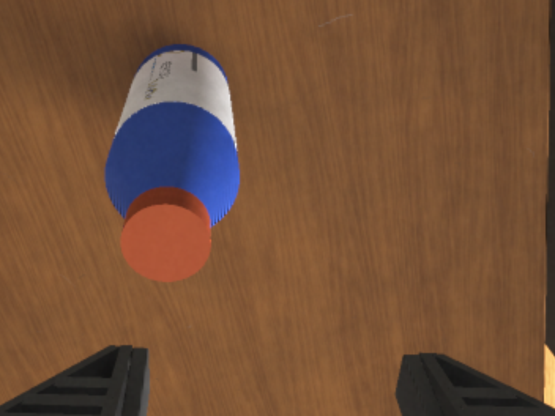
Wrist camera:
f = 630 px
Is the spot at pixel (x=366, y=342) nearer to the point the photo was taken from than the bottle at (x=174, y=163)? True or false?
false
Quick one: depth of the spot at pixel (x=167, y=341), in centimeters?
43.2 centimeters
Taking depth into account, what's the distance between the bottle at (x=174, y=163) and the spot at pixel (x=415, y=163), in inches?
8.0 inches
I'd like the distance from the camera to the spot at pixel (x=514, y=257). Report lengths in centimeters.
42.7 centimeters
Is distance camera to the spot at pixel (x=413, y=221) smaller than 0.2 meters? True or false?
false
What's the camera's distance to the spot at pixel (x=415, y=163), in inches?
15.2 inches
